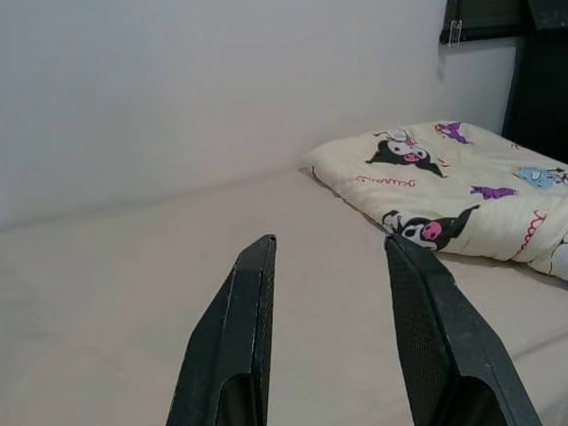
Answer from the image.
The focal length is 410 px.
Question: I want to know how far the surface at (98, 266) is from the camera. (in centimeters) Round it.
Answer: 82 cm

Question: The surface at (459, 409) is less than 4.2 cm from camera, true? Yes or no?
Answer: no

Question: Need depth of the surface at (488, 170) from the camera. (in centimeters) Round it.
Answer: 106 cm

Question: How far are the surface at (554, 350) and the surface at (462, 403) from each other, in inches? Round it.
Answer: 28 in

